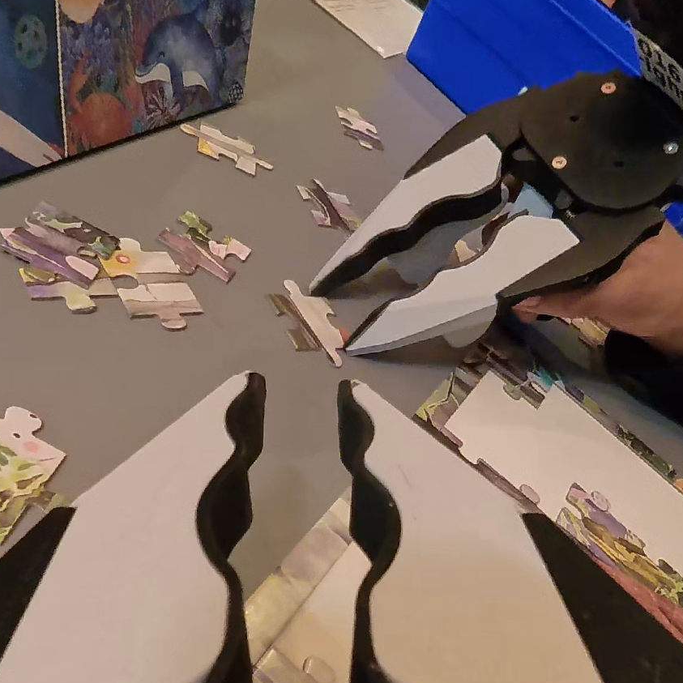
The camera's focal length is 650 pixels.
the blue bin located at x=503, y=32 distance from viewpoint (centimeters) = 59
the spot at x=565, y=289 distance from viewpoint (centimeters) = 28
the spot at x=631, y=40 distance from viewpoint (centimeters) = 71
the spot at x=271, y=151 distance from viewpoint (centimeters) = 38
the spot at x=363, y=91 distance from viewpoint (centimeters) = 53
the spot at x=15, y=338 distance from viewpoint (centimeters) = 21
depth at the spot at x=593, y=160 (centimeters) = 29
